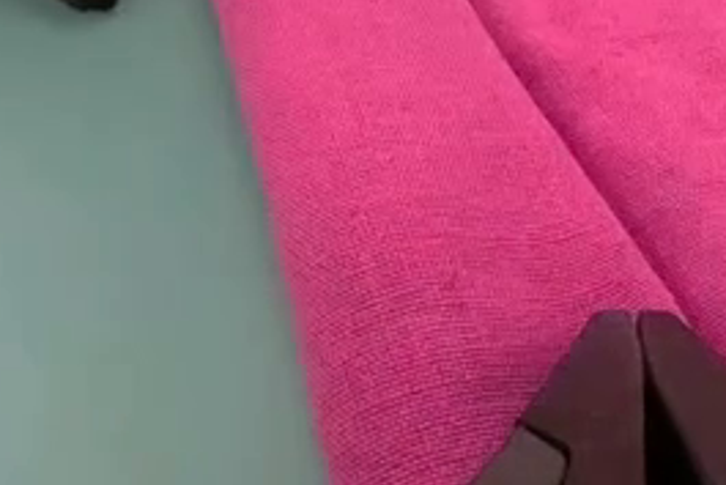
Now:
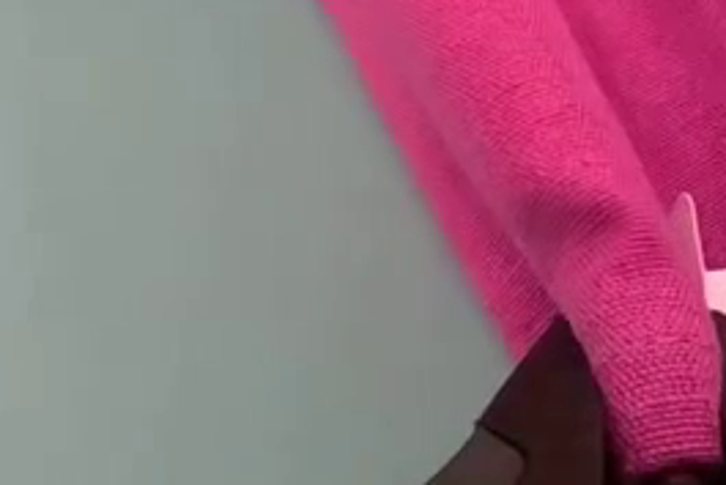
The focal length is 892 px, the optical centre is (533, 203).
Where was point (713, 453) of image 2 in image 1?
on the gripper
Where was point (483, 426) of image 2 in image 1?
on the gripper
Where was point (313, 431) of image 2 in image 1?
out of view
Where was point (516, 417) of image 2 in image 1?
on the gripper
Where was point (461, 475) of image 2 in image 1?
on the gripper
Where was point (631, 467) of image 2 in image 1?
on the gripper
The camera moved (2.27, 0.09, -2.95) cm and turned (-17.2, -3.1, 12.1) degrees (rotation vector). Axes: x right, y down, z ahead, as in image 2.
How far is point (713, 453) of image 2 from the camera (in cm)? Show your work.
Match in image 1: it moves with the camera, so can't triangulate
Estimated depth ≈ 7.6 cm
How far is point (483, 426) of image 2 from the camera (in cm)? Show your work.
Match in image 1: it moves with the camera, so can't triangulate
Estimated depth ≈ 7.5 cm
